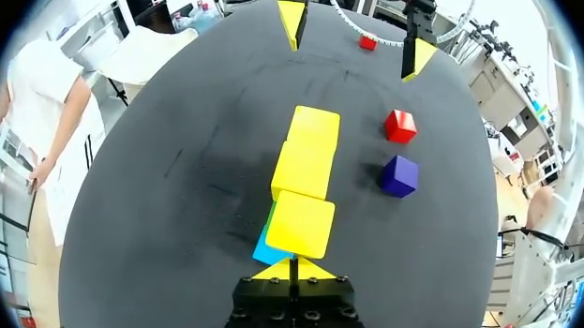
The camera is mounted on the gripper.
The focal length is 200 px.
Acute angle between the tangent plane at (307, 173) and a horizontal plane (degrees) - 1°
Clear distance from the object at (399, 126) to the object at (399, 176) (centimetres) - 4.1 centimeters
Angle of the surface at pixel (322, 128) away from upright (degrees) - 89°
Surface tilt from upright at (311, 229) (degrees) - 90°
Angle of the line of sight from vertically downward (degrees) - 27°
